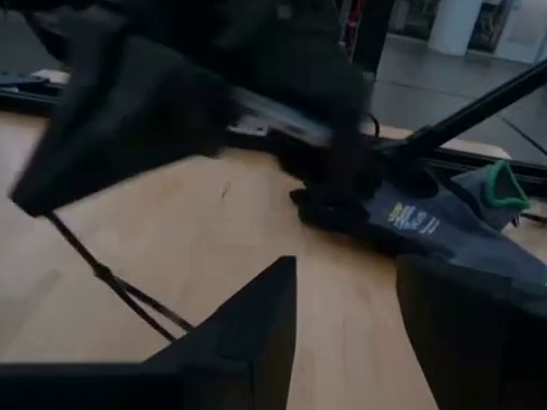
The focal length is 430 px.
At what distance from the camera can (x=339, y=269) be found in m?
0.34

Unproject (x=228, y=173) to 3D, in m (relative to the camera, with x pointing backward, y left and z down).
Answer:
(-0.457, 0.046, -0.033)

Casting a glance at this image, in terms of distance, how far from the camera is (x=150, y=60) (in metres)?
0.17

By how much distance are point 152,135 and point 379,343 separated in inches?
7.70

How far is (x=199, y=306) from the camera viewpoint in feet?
0.95

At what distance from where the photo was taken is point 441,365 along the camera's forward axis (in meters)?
0.08

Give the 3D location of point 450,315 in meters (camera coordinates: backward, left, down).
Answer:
(-0.076, -0.033, 0.020)

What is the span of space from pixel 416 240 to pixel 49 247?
279mm

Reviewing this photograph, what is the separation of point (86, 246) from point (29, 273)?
0.136ft

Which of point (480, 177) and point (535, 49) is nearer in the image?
point (480, 177)

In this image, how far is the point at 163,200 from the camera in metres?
0.40

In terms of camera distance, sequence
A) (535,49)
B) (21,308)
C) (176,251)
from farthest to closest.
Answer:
1. (535,49)
2. (176,251)
3. (21,308)

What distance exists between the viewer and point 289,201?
42.4cm

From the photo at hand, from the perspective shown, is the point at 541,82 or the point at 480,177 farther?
the point at 541,82

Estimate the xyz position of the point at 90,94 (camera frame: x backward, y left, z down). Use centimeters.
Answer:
(-17.5, 7.1, -4.4)

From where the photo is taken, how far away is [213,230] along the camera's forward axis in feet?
1.20

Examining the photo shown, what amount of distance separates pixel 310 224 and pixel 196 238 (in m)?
0.10

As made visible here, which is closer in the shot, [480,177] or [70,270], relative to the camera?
[70,270]

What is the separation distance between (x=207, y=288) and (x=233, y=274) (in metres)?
0.03

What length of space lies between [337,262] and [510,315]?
0.959ft

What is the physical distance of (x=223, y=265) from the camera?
0.33m

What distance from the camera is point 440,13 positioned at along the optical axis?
463.8 centimetres

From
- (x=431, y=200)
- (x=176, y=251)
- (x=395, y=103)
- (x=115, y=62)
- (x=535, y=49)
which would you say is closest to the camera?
(x=115, y=62)
